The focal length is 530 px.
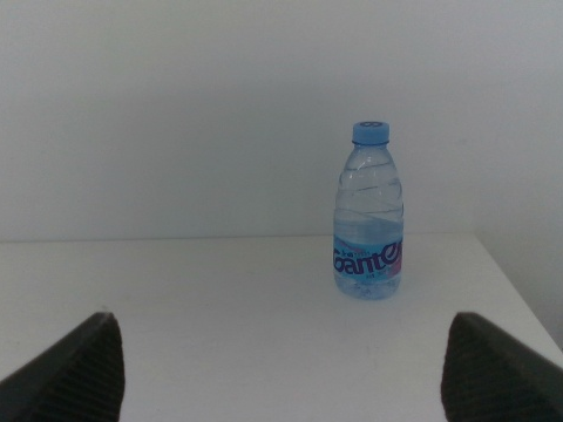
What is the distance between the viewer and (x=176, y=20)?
21.83 inches

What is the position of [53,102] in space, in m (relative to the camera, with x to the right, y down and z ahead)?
(-0.258, -0.123, 0.592)

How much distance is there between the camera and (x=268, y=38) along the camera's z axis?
22.03 inches

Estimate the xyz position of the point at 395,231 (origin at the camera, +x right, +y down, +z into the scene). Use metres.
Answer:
(0.103, 0.019, 0.486)

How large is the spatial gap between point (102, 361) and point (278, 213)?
0.541m

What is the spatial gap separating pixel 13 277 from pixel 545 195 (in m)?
0.601

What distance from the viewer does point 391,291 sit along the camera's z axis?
51.1 cm

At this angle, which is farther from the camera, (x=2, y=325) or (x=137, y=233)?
(x=137, y=233)

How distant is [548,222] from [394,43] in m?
0.279

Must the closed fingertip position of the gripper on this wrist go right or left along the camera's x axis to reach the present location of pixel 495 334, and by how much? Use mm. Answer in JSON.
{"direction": "right", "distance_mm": 40}

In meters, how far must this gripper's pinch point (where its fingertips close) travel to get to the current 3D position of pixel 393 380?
0.317

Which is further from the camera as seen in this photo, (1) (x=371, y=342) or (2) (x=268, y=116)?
(2) (x=268, y=116)

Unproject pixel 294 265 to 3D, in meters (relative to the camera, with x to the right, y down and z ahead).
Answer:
(0.015, 0.060, 0.584)

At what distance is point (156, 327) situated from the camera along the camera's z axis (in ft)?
1.560

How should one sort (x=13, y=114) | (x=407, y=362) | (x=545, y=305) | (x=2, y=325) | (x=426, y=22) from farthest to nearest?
(x=545, y=305)
(x=13, y=114)
(x=426, y=22)
(x=2, y=325)
(x=407, y=362)

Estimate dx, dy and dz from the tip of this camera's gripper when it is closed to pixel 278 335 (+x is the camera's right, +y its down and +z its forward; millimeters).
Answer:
(-3, 77, 345)

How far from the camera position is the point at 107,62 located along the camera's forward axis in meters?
0.573

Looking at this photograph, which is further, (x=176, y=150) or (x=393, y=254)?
(x=176, y=150)

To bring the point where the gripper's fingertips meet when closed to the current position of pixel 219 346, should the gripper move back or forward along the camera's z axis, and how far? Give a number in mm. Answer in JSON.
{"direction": "forward", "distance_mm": 331}

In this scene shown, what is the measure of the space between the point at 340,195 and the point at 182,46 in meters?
0.239

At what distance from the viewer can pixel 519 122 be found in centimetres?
59.3

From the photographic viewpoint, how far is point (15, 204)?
2.116 feet

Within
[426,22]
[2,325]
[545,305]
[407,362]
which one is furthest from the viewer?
[545,305]

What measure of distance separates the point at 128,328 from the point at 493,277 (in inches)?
14.27

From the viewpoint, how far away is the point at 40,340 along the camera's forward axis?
458 mm

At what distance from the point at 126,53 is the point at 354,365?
0.397 m

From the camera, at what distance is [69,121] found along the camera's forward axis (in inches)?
23.66
